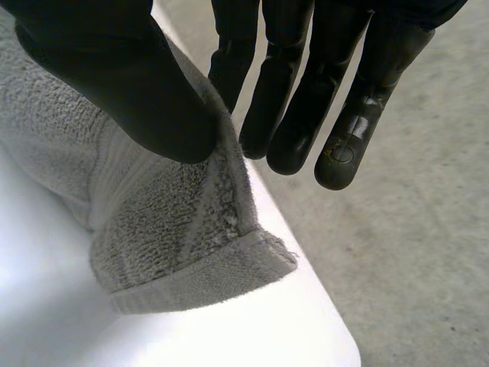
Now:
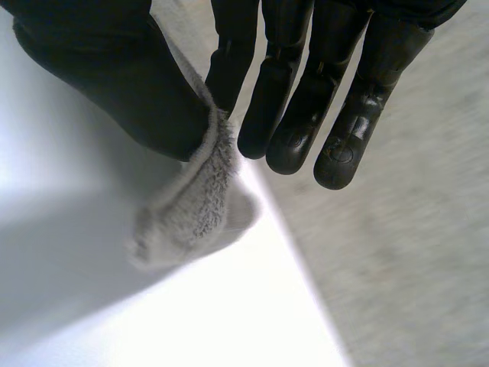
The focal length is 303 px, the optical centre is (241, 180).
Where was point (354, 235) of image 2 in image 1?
[337, 220]
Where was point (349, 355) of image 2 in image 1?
[344, 317]
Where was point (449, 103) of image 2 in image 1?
[401, 106]
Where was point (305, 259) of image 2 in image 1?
[301, 243]
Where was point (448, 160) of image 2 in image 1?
[405, 152]
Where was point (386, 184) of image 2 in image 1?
[358, 177]
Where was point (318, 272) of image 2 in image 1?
[313, 252]
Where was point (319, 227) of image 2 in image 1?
[310, 216]
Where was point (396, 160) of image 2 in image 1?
[364, 156]
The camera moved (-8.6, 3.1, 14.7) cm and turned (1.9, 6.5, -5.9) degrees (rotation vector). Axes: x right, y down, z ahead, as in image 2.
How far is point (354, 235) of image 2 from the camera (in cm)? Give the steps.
Same point in image 1: (337, 220)
Lens distortion: small
Without the rotation = (337, 220) rotated by (-1.9, -6.5, 5.9) degrees = (296, 237)
Parallax in x = 296 − 354 = -58 px
Pixels from centre = 296 − 241 = 55 px
Depth = (focal length × move right − pixels from centre × move ahead) / parallax = (303 × (-8.6) − 55 × 14.7) / (-58) = (-2605.8 − 808.5) / (-58) = -3414.3 / (-58) = 58.9 cm
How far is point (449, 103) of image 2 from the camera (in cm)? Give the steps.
Same point in image 1: (401, 106)
Lens distortion: small
Without the rotation = (401, 106) rotated by (-1.9, -6.5, 5.9) degrees = (364, 134)
Parallax in x = 364 − 449 = -85 px
Pixels from centre = 364 − 241 = 123 px
Depth = (focal length × move right − pixels from centre × move ahead) / parallax = (303 × (-8.6) − 123 × 14.7) / (-85) = (-2605.8 − 1808.1) / (-85) = -4413.9 / (-85) = 51.9 cm
